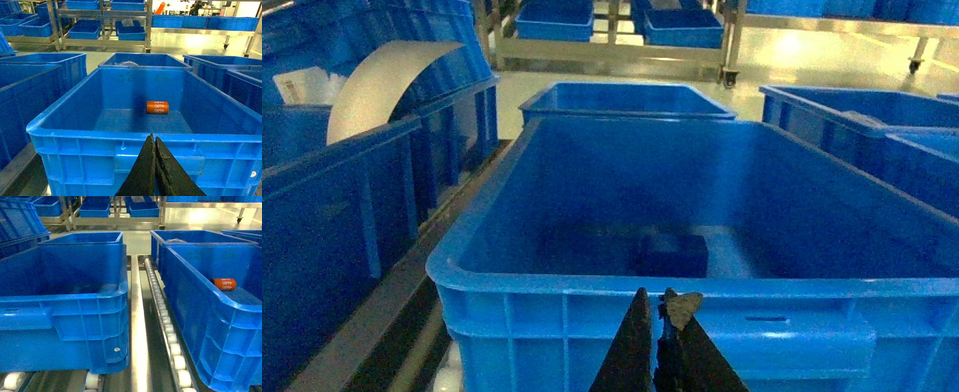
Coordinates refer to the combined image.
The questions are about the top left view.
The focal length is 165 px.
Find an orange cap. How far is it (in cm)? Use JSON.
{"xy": [157, 107], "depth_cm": 58.1}
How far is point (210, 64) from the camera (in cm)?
66.6
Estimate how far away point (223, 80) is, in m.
0.628
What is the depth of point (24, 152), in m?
0.369
